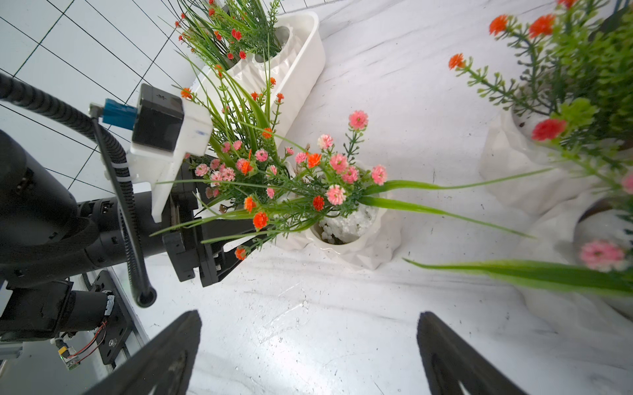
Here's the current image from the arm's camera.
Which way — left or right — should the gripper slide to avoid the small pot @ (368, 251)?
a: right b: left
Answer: b
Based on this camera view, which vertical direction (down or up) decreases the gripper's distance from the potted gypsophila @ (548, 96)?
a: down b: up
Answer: b
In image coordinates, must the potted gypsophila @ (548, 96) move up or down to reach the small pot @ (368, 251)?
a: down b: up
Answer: a
